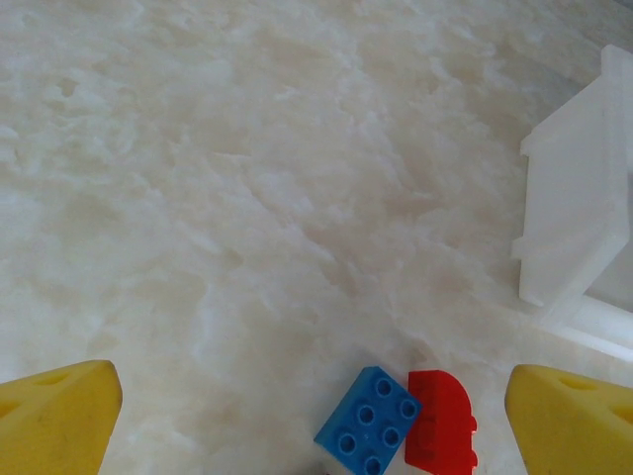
**After a pan to centre the red lego seen at <442, 433> that goes twice as far as needed, on which side of centre does the red lego seen at <442, 433> end up, right or left?**
left

**If you cut the photo in half but wanted to keep the red lego seen at <442, 433>, which half would you throw away, right or left?**
left

